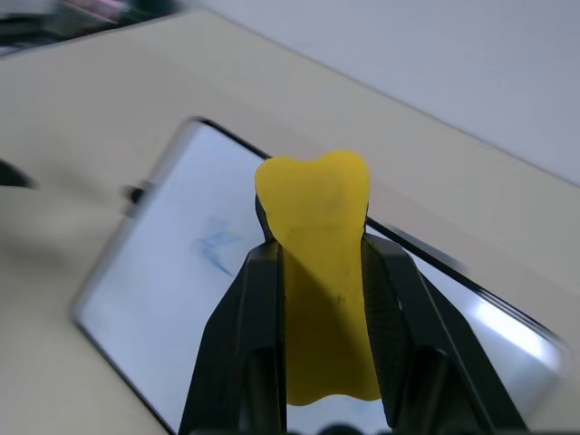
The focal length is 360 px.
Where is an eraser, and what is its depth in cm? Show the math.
Position in the image: (319, 264)
Edge pixels: (311, 161), (329, 394)
Apparent span = sqrt((329 - 311)^2 + (394 - 161)^2) = 234 px
True span: about 6.4 cm
Distance from the camera = focal length * true span / apparent span = 360 * 6.4 / 234 = 9.8 cm
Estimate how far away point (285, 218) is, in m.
0.095
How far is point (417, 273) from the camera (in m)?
0.075
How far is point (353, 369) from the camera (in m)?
0.093
